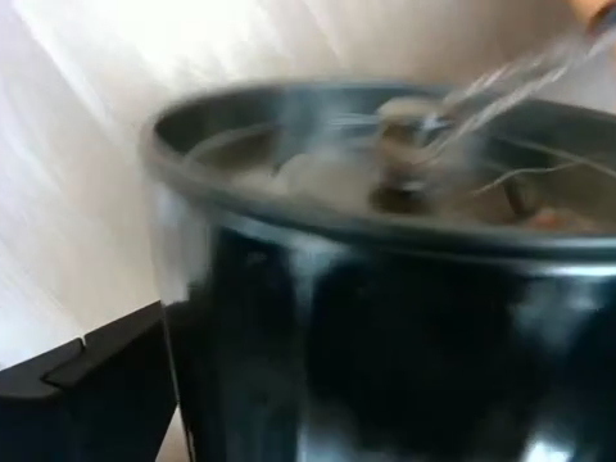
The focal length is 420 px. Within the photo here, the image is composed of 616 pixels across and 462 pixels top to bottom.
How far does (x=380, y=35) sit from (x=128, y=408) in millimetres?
91

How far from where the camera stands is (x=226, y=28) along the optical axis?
3.66 inches

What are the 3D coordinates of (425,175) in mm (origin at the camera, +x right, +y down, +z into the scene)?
(26, -12, 91)

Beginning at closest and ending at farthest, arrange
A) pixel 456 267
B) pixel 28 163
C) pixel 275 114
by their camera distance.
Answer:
1. pixel 456 267
2. pixel 275 114
3. pixel 28 163

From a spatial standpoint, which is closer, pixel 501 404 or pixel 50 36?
pixel 501 404

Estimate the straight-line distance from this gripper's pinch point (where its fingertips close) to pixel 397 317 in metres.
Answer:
0.063

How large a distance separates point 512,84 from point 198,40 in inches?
2.84

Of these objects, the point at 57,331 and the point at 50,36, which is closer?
the point at 50,36

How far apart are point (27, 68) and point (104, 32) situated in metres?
0.022

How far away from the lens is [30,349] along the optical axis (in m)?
0.143

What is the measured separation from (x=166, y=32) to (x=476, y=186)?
0.078 metres

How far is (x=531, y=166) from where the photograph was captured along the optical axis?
0.091 metres

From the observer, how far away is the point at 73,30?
95 mm

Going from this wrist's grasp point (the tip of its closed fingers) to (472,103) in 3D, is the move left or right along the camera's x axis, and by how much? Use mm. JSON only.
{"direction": "right", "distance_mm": 25}

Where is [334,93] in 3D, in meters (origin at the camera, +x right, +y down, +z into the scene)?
(0.006, -0.031, 0.093)

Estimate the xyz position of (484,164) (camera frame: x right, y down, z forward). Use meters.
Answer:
(0.040, -0.015, 0.092)

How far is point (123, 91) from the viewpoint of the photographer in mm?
101

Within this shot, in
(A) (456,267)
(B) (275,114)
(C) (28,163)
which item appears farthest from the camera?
(C) (28,163)

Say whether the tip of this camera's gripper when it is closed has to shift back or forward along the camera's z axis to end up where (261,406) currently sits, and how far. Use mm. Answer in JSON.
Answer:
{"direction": "back", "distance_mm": 49}

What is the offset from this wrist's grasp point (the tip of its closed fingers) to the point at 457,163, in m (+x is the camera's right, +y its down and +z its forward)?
(0.022, -0.035, -0.017)

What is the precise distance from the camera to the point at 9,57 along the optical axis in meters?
0.098

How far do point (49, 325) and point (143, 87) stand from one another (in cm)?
8.8

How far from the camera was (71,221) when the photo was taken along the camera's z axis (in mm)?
118

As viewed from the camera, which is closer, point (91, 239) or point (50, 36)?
point (50, 36)

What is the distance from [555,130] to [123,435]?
0.105 meters

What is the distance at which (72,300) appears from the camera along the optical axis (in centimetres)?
13.2

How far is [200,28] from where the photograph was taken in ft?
0.306
